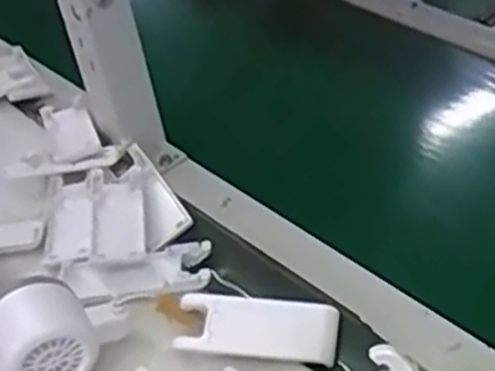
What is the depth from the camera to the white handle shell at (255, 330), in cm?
52.9
